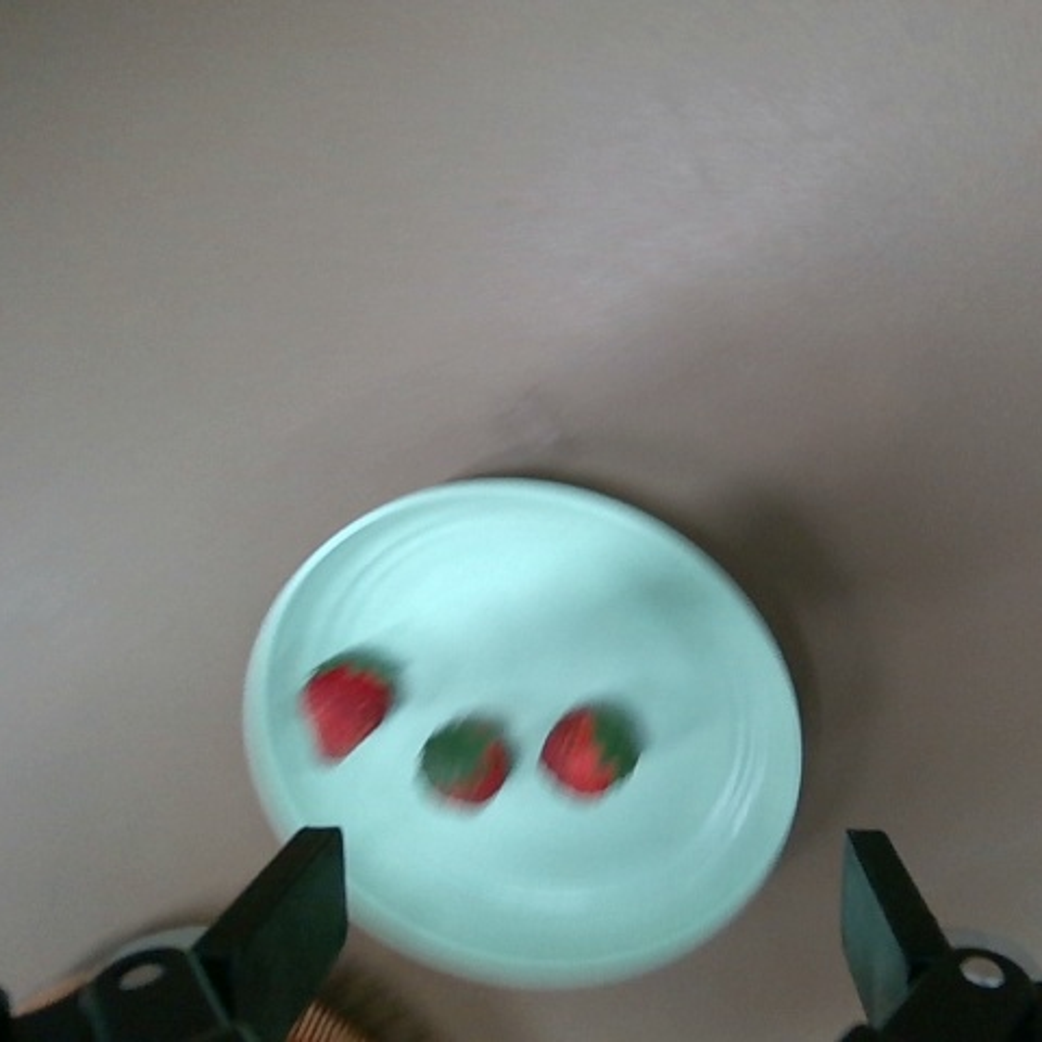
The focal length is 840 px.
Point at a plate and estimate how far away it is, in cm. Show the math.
Position in the image: (689, 632)
Edges: (344, 529), (709, 936)
Apparent size = √((709 − 344)² + (936 − 529)²) = 547 px
Physical size ≈ 19.9 cm
Depth = focal length × physical size ÷ apparent size = 840 × 19.9 ÷ 547 = 30.6 cm
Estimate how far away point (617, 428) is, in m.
0.288
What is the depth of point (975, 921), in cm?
32.8
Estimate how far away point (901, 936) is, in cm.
11.5
